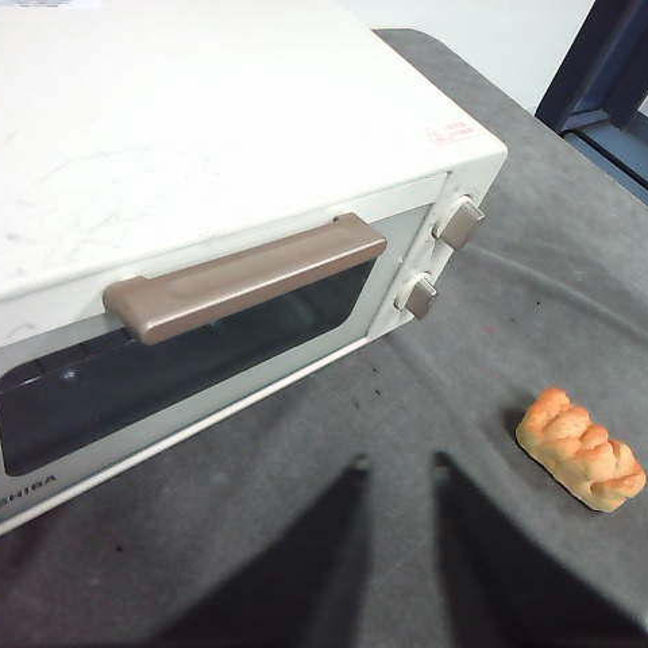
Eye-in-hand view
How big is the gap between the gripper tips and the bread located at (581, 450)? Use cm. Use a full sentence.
The Euclidean distance from the gripper fingertips to the bread located at (581, 450) is 39.0cm.

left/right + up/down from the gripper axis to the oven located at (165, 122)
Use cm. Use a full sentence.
The in-plane displacement from the gripper axis to the oven located at (165, 122) amounts to 11.4cm left and 5.9cm up.

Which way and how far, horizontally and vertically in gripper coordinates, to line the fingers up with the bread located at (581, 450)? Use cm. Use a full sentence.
In the gripper frame, pointing the fingers straight at the bread located at (581, 450) calls for a shift of 13.8cm right and 19.0cm down.

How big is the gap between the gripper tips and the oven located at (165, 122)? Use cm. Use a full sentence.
The Euclidean distance from the gripper fingertips to the oven located at (165, 122) is 23.9cm.

